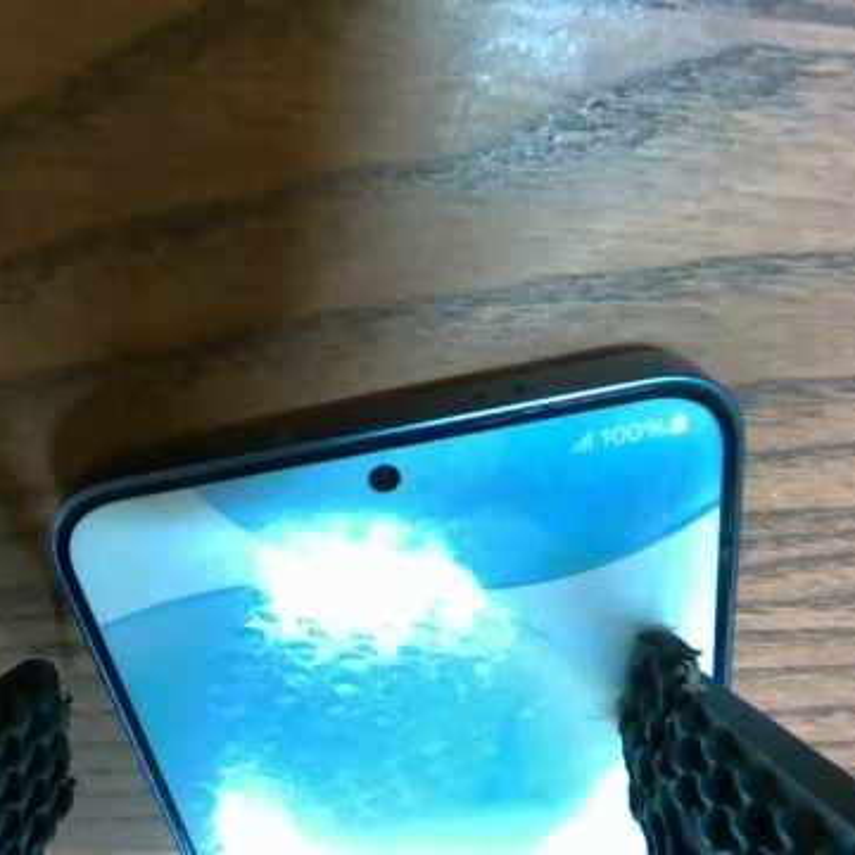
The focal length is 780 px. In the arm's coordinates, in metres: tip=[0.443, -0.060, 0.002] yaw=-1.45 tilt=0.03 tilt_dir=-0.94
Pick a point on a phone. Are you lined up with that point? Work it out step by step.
Phone: pixel (364, 590)
Going straight down, the gripper lands at: (315, 686)
Error right in the picture ~ 0.006 m
Error up in the picture ~ 0.015 m
Picture right, in the arm's axes = (cos(yaw), sin(yaw)) = (cos(-1.45), sin(-1.45)) = (0.121, -0.993)
Picture up, in the arm's axes = (-sin(yaw), cos(yaw)) = (0.993, 0.121)
Move = error right * picture right + error up * picture up = 0.006 * (0.121, -0.993) + 0.015 * (0.993, 0.121) = (0.016, -0.004) m
New position = tip + move = (0.443, -0.060) + (0.016, -0.004) = (0.459, -0.064) m
Length of the move = sqrt(0.016**2 + (-0.004)**2) = 0.016 m
Lined up (within 0.02 m)? 0.016 < 0.02, so yes
